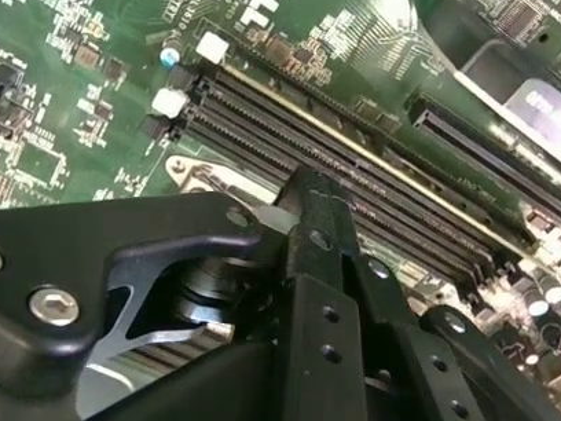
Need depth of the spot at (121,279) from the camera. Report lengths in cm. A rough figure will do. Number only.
9
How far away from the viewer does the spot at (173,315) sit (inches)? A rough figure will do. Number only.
4
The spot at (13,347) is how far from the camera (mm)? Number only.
64
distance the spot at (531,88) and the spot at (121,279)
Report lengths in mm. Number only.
89
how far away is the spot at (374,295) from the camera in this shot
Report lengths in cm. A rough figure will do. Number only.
11
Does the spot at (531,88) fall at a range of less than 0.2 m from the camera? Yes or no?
Yes
